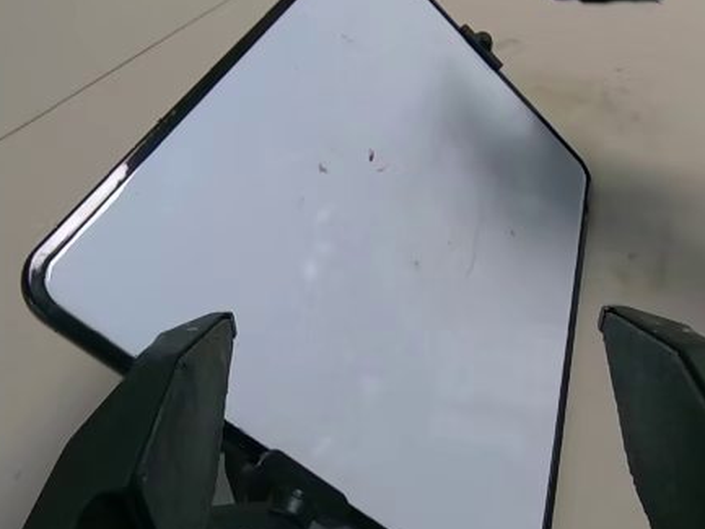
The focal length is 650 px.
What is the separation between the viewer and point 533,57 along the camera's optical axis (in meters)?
0.513

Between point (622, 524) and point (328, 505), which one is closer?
point (328, 505)

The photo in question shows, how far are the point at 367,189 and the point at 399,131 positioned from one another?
45 millimetres

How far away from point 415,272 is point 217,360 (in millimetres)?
152

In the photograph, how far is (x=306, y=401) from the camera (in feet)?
0.644

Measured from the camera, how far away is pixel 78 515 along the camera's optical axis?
0.075 m

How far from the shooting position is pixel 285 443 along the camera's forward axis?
185 mm

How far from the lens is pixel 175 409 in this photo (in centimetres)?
9.4

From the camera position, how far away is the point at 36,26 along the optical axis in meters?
0.557

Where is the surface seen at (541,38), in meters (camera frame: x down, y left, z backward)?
(-0.184, -0.154, -0.536)

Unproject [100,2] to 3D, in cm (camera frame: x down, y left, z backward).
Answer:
(-23.2, 22.3, -59.3)

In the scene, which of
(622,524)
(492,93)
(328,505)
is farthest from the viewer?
(492,93)

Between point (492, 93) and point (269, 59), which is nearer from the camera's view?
point (269, 59)

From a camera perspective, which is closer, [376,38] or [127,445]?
[127,445]

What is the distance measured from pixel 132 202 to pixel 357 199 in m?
0.091

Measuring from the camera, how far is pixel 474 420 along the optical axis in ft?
0.790

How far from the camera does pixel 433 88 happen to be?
32.3 cm

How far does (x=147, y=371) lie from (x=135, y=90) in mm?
425

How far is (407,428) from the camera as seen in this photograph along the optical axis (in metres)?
0.218

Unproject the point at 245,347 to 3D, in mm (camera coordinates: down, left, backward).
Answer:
(25, 32, -191)

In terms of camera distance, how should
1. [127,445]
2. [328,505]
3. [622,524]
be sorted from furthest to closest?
[622,524] → [328,505] → [127,445]

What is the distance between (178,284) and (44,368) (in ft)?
0.475

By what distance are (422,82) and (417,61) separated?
1.2 cm
